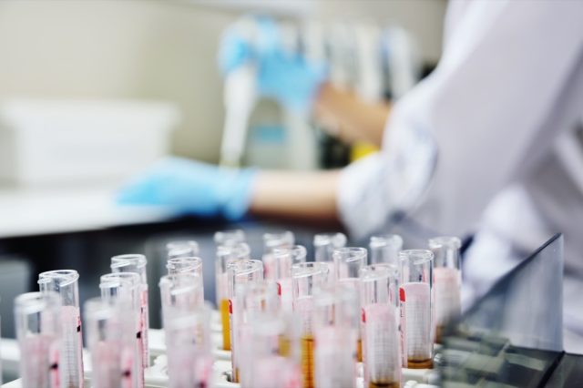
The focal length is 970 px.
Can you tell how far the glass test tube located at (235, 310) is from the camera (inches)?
about 22 in
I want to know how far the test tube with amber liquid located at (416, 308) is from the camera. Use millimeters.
about 576 mm
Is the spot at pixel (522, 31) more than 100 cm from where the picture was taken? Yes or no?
no
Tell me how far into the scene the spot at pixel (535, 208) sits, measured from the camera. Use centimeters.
about 69 cm
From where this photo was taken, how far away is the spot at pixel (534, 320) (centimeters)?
about 57 cm
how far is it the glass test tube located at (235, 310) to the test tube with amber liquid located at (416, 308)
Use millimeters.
about 109 mm
